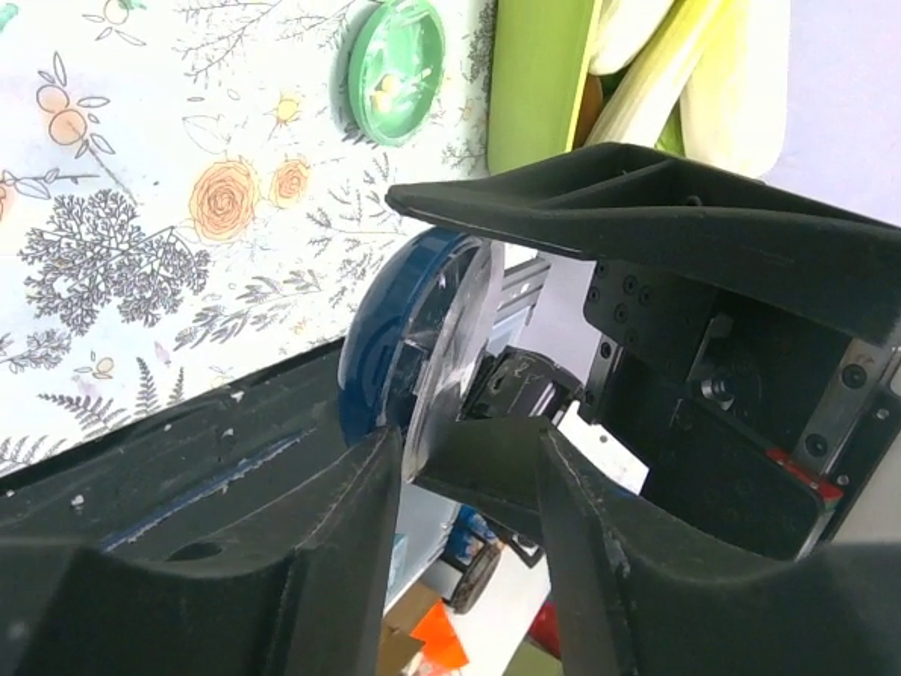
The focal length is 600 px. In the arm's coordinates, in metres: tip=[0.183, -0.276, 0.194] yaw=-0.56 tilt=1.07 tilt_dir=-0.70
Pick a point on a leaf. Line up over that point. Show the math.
Leaf: at (32, 188)
Where the gripper would land: (415, 414)
Offset right in the image ~ 0.008 m (as if seen from straight overhead; perspective puts the point's pixel left of the landing spot)
Offset up in the image ~ 0.002 m
Image right, in the arm's axes = (cos(yaw), sin(yaw)) = (cos(-0.56), sin(-0.56)) = (0.847, -0.531)
Image up, in the arm's axes = (-sin(yaw), cos(yaw)) = (0.531, 0.847)
Move = offset right * image right + offset up * image up = 0.008 * (0.847, -0.531) + 0.002 * (0.531, 0.847) = (0.008, -0.003) m
Goal = tip + move = (0.183, -0.276) + (0.008, -0.003) = (0.191, -0.279) m
Length of the move = sqrt(0.008**2 + (-0.003)**2) = 0.009 m
Already lined up (within 0.02 m)? 0.009 < 0.02, so yes
